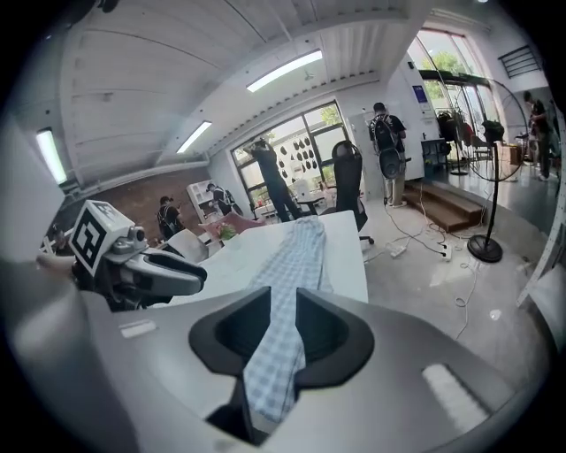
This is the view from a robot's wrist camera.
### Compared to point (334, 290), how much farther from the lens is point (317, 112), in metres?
2.61 meters.

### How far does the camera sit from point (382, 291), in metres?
0.85 meters.

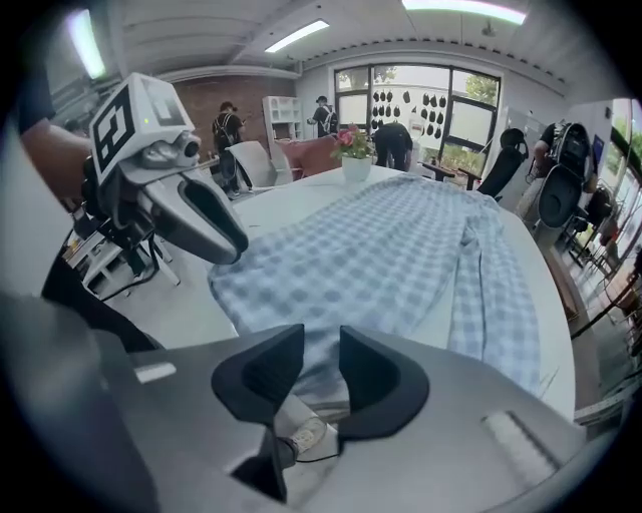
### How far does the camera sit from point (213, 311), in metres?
0.14 meters.

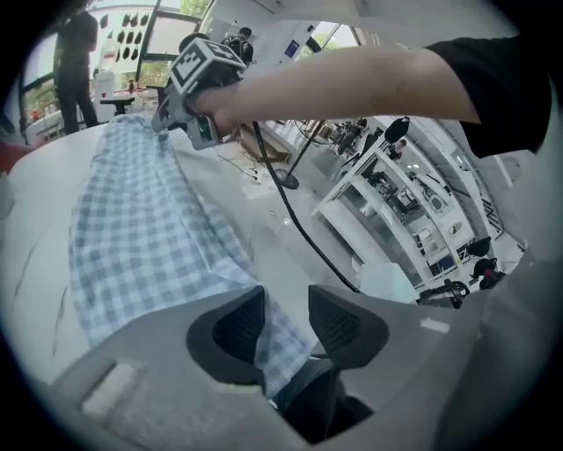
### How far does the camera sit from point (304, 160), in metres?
2.10 meters.

